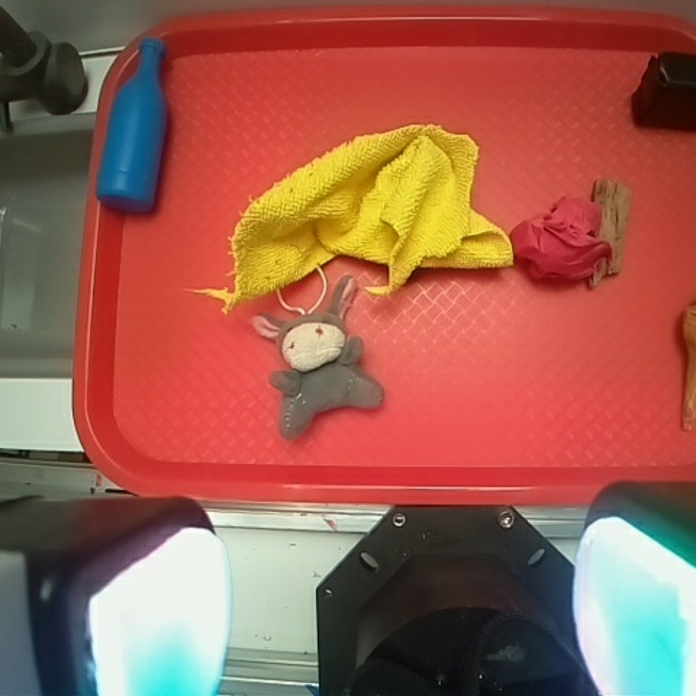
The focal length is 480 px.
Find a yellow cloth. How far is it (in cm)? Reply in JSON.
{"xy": [369, 210], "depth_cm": 27.9}
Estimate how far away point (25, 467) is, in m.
0.299
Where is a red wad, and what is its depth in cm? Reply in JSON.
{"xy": [561, 242], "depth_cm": 26.3}
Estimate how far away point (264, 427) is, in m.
0.287
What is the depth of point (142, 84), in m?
0.286
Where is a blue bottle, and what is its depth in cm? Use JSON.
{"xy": [135, 123], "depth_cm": 28.2}
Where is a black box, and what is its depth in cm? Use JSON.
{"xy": [685, 90], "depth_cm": 25.9}
